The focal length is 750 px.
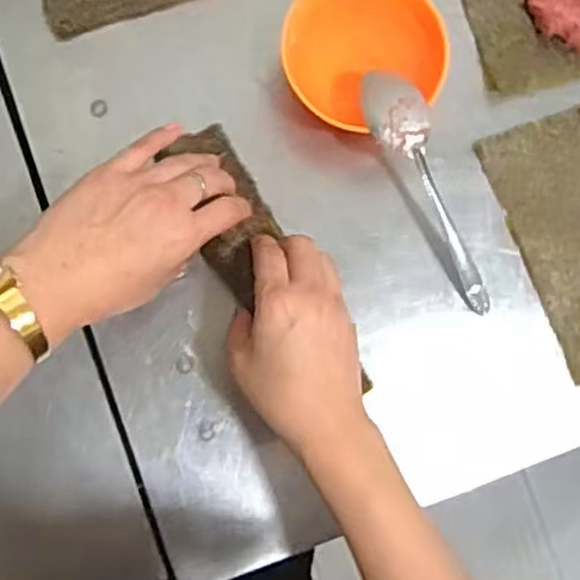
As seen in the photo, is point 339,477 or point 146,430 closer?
point 339,477

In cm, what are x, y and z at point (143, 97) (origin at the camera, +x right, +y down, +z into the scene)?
(-9.7, -12.8, 50.6)

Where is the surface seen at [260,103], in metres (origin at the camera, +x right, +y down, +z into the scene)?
(-0.020, -0.126, 0.513)

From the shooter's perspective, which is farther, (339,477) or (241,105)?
(241,105)

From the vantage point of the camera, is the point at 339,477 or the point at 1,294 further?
the point at 339,477

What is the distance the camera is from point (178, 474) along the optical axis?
1.572 ft

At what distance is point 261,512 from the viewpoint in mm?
480

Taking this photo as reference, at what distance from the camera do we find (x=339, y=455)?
0.40m

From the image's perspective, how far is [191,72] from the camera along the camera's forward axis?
51.1 cm

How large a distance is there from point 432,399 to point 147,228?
228 mm

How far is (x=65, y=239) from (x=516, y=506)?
1126 mm

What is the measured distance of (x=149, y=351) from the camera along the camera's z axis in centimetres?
48.4

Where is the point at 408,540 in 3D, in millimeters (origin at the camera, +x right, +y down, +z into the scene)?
(61, 128, 382)

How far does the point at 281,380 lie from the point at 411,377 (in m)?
0.13

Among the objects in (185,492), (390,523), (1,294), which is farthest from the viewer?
(185,492)

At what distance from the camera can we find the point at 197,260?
1.603ft

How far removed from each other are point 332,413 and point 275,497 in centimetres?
10.6

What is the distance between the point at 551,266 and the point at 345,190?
153 mm

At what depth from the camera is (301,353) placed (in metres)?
0.41

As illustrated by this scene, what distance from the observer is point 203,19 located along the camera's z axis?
0.52m

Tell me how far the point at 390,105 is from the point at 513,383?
20.3 centimetres

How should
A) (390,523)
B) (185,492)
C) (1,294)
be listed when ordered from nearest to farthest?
(1,294) < (390,523) < (185,492)

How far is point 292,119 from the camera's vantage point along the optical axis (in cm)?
51.6
